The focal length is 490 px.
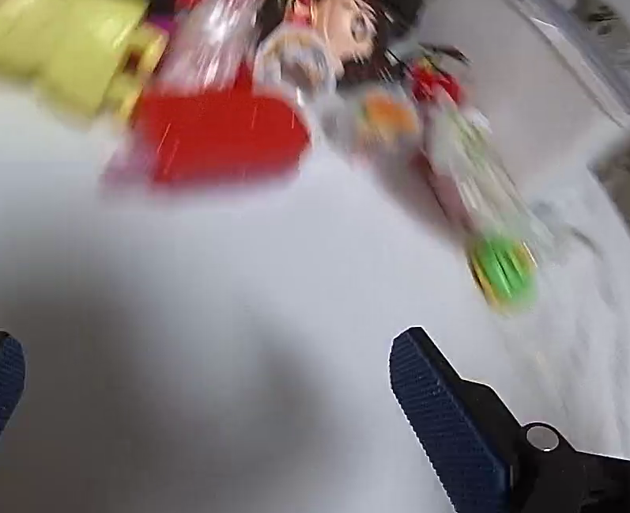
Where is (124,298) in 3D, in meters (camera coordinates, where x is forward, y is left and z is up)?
(0.166, 0.068, -0.016)

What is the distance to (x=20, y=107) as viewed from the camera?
7.05 inches

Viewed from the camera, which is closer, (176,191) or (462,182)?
(176,191)

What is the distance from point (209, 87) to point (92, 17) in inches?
2.34

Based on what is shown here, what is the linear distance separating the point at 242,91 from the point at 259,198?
1.94 inches

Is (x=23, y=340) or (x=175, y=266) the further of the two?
(x=175, y=266)

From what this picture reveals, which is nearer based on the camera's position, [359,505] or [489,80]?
[359,505]

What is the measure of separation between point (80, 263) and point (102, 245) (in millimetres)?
12

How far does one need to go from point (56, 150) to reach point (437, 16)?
279mm

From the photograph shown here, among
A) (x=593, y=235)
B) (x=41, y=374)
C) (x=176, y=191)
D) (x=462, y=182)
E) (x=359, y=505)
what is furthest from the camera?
(x=593, y=235)

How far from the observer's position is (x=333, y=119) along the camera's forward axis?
0.271m

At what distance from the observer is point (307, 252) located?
220 millimetres

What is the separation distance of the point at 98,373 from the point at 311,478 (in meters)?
0.086

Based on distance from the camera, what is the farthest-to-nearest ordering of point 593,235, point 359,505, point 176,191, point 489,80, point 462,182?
point 593,235, point 489,80, point 462,182, point 176,191, point 359,505

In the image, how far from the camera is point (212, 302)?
0.184 metres

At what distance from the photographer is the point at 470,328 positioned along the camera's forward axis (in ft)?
0.823

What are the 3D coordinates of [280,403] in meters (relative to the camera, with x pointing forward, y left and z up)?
(0.178, 0.011, -0.055)

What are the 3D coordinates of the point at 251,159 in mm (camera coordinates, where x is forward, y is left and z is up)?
(204, 27, 41)

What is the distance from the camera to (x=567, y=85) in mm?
269

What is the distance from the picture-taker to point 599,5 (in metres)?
1.120

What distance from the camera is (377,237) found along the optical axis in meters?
0.248

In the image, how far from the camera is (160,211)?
19.1 centimetres

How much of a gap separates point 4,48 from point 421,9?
0.286 m
